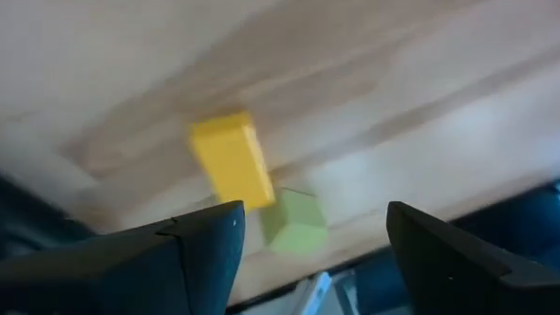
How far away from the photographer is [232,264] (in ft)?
0.299

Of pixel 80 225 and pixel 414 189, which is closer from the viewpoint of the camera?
pixel 80 225

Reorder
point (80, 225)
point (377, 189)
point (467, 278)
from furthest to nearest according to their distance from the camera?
point (377, 189), point (80, 225), point (467, 278)

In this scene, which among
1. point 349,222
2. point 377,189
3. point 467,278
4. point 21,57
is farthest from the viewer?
point 349,222

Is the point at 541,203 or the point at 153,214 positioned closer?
the point at 153,214

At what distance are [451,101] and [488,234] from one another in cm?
20.8

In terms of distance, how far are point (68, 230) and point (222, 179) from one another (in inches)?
3.87

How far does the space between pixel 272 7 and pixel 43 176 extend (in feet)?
0.476

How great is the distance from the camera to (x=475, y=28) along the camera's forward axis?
0.154 metres

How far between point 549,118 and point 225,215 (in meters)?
0.245

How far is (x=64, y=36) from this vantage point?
0.402ft

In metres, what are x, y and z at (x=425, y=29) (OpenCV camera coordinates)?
(0.072, -0.063, 0.150)

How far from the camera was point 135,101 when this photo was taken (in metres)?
0.145

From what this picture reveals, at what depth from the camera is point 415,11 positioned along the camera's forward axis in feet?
0.468

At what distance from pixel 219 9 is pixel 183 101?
46 millimetres

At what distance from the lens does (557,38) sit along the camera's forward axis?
16.8 centimetres

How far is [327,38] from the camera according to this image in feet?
0.470

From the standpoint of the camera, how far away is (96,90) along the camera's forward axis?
5.47 inches

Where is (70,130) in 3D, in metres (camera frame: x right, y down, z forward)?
(-0.100, -0.013, 0.149)

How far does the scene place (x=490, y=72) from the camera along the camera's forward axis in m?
0.175

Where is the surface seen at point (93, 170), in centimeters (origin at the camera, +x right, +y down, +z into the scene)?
(-9.9, 0.7, 16.6)

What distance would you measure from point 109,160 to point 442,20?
0.183 meters

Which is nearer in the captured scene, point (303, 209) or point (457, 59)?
point (457, 59)
